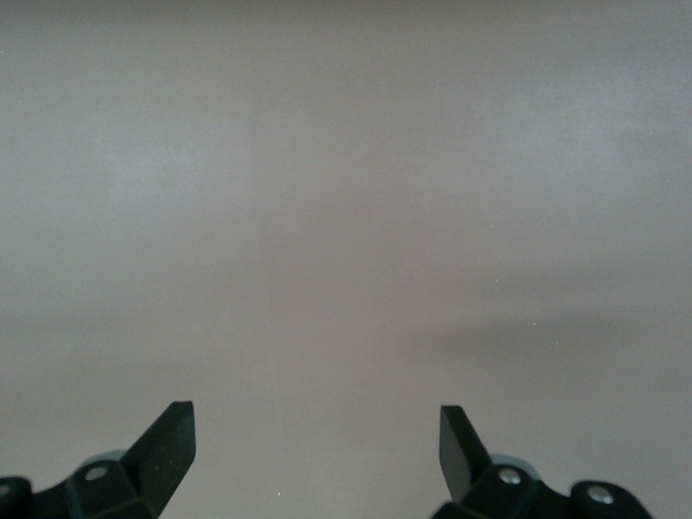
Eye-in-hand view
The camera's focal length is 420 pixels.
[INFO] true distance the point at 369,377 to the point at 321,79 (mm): 390
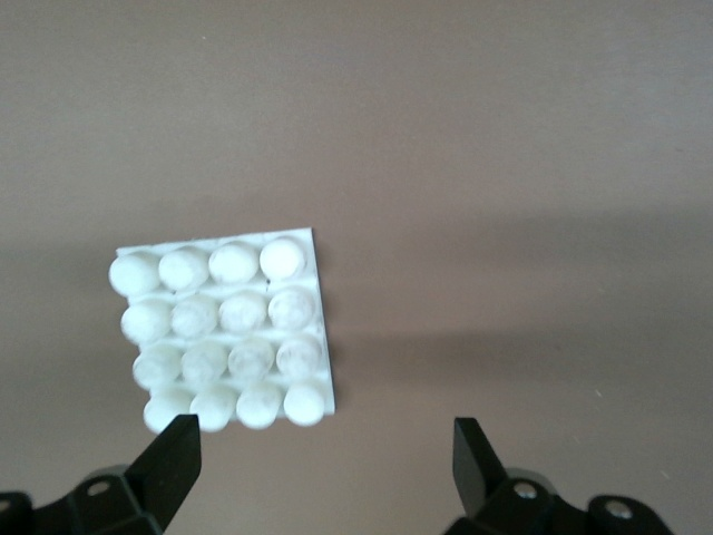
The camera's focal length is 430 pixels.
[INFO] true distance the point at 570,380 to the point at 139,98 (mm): 327
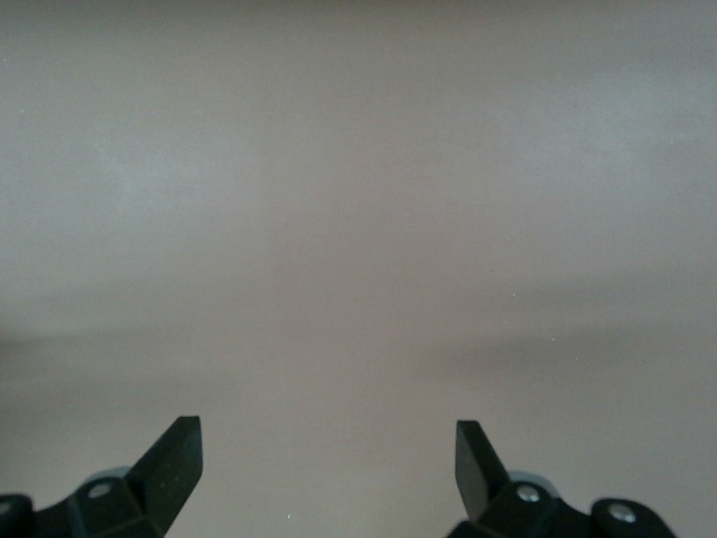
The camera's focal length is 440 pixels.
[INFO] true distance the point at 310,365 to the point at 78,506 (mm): 467
